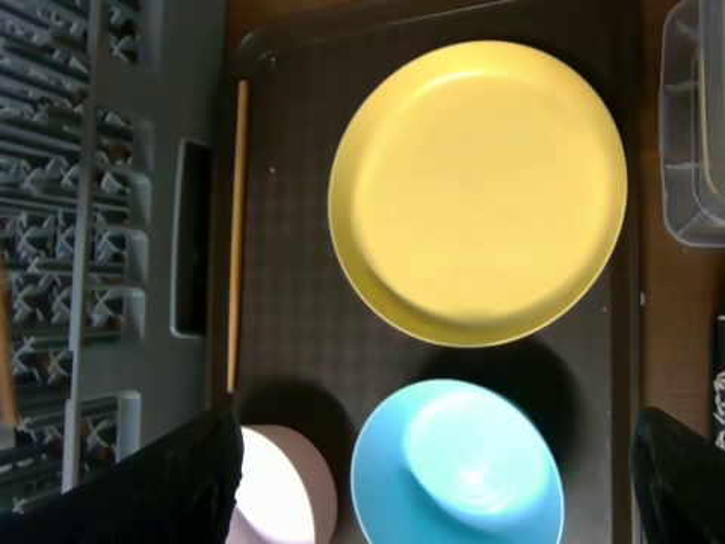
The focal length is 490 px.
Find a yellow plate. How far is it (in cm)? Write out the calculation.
Position in the image: (476, 194)
Edges: (478, 43), (478, 345)
Span in pixels = 345 - 43 = 302 px
Real span: about 18.3 cm
Distance = focal length * real span / span in pixels = 490 * 18.3 / 302 = 29.7 cm
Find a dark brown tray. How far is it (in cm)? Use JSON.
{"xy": [325, 360], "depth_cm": 34.3}
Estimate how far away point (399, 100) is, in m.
0.321
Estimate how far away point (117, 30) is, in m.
0.314
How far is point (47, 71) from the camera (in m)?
0.295
